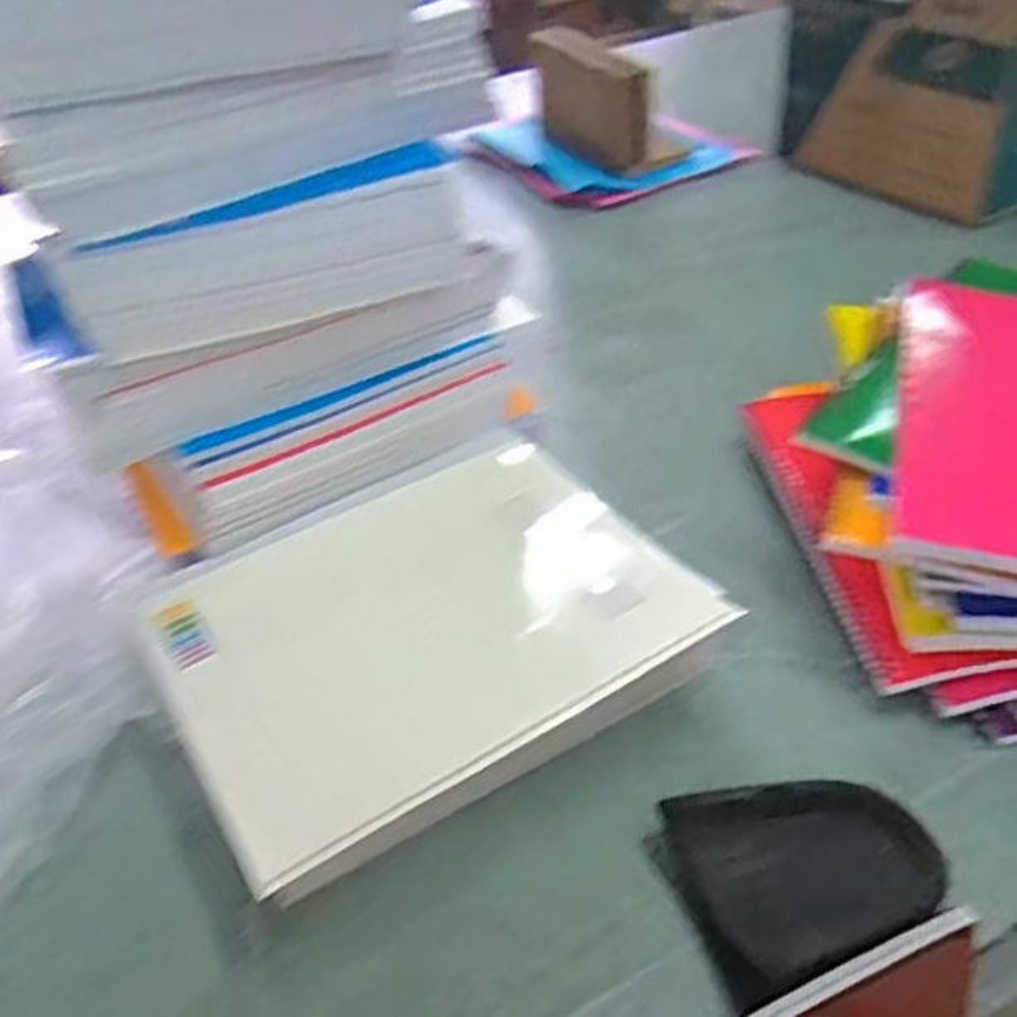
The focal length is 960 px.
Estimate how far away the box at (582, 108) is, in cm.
111.6
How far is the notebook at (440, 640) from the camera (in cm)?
48.6
